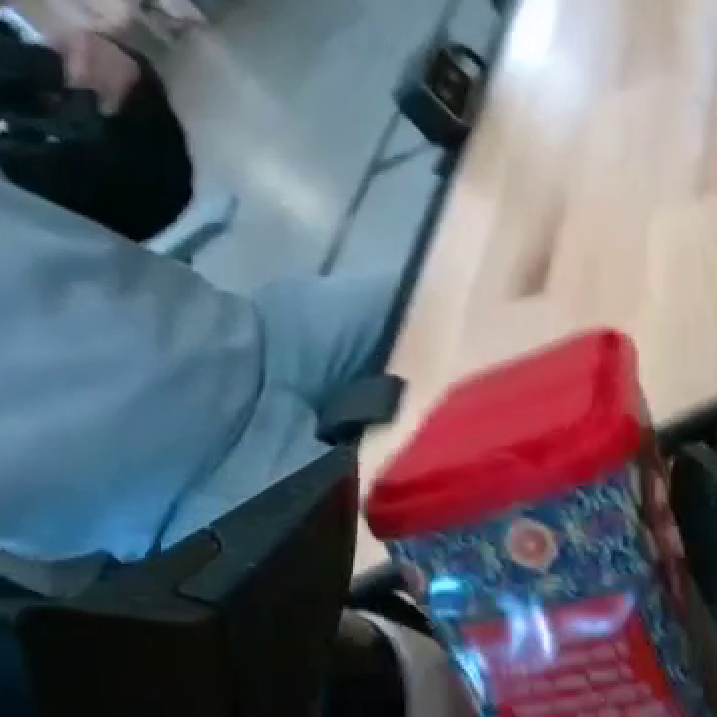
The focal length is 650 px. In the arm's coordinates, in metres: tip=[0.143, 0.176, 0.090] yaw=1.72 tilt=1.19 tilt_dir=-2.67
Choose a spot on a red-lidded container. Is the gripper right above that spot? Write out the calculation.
Red-lidded container: pixel (538, 496)
Going straight down, the gripper lands at: (514, 471)
Gap right in the image ~ 0.007 m
Gap up in the image ~ -0.011 m
Image right, in the arm's axes = (cos(yaw), sin(yaw)) = (cos(1.72), sin(1.72)) = (-0.149, 0.989)
Image up, in the arm's axes = (-sin(yaw), cos(yaw)) = (-0.989, -0.149)
Move = gap right * image right + gap up * image up = 0.007 * (-0.149, 0.989) + (-0.011) * (-0.989, -0.149) = (0.010, 0.009) m
Goal = tip + move = (0.143, 0.176) + (0.010, 0.009) = (0.153, 0.185) m
Length of the move = sqrt(0.010**2 + 0.009**2) = 0.013 m
Lined up (within 0.02 m)? 0.013 < 0.02, so yes
